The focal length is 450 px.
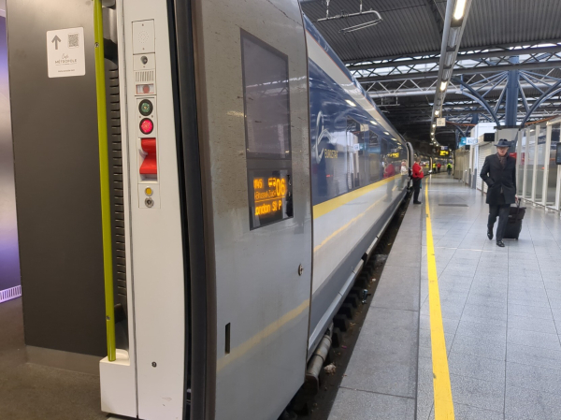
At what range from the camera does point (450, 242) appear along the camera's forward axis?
8.82 m

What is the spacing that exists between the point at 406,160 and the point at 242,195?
693 inches

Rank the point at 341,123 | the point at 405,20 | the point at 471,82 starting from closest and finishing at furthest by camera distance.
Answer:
the point at 341,123
the point at 405,20
the point at 471,82

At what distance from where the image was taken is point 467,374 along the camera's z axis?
3.50 m

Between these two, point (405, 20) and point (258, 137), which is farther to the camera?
point (405, 20)

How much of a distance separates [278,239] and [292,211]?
0.24 meters

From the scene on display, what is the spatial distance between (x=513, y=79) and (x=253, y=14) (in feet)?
68.2

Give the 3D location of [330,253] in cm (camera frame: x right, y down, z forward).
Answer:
(43, 37, 384)

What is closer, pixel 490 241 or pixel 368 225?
pixel 368 225

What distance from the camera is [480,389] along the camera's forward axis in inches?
129

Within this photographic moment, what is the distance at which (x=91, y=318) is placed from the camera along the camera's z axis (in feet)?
8.11

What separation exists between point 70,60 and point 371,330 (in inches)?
135

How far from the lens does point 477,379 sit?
3.42 metres

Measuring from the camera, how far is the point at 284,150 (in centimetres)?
230

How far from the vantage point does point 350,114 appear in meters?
5.04

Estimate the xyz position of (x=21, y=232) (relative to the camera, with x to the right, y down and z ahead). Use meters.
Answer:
(-1.51, 0.13, 2.59)

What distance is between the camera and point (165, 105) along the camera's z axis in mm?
1670

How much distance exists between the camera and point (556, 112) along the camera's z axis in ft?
112

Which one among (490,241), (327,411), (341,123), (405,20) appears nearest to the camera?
(327,411)

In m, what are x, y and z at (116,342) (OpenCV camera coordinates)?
(-0.77, 0.62, 2.09)

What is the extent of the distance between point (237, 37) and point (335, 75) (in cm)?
263

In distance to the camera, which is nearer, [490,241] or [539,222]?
[490,241]

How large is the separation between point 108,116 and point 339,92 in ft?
9.34
